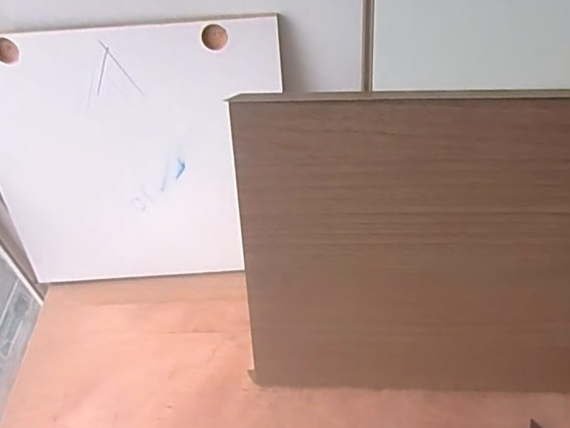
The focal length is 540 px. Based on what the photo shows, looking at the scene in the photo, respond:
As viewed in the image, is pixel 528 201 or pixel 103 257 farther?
pixel 103 257

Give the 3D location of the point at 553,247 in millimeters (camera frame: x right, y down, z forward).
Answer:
(334, 41, 661)

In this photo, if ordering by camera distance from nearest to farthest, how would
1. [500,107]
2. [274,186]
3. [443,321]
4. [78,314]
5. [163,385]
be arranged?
[500,107] < [274,186] < [443,321] < [163,385] < [78,314]

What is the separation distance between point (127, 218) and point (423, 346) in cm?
50.8

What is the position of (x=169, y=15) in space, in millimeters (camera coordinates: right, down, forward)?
(-206, -353, 968)

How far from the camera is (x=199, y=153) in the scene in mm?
825

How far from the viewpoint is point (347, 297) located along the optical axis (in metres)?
0.75

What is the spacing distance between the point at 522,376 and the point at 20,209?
2.661 ft

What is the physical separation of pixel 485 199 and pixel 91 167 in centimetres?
57.9

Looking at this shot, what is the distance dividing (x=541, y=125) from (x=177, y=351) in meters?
0.61

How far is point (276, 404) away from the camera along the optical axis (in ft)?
2.58

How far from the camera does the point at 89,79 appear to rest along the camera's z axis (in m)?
0.76

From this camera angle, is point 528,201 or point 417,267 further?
point 417,267

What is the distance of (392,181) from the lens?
64.7 cm

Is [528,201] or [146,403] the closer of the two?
[528,201]

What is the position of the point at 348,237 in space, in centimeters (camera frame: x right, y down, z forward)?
(8.3, 3.0, 69.6)

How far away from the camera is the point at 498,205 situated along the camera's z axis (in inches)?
25.52

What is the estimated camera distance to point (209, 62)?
0.75 metres

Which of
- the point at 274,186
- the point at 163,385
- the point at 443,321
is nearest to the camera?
the point at 274,186

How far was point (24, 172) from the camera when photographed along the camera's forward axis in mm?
845

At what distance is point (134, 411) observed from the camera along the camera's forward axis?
2.616ft

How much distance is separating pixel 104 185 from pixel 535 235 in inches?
25.05

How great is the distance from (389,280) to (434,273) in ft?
0.20
